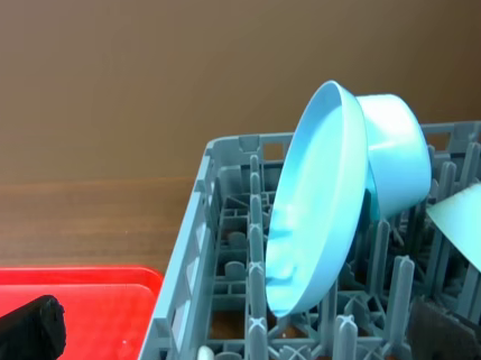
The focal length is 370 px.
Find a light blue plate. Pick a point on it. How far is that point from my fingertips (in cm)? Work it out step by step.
Where the fingertips would meet: pixel (234, 314), depth ≈ 9.5 cm
Light blue plate: pixel (322, 183), depth ≈ 33.3 cm
Ahead = object depth - fingertip depth = 33.3 - 9.5 = 23.8 cm
Right of the fingertips ≈ 8.0 cm
Down from the fingertips ≈ -3.2 cm
Distance = sqrt(ahead^2 + right^2 + down^2) = sqrt(23.8^2 + 8.0^2 + (-3.2)^2) = 25.3 cm
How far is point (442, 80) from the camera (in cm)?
55.5
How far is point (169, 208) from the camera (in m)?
0.551
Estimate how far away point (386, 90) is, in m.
0.567
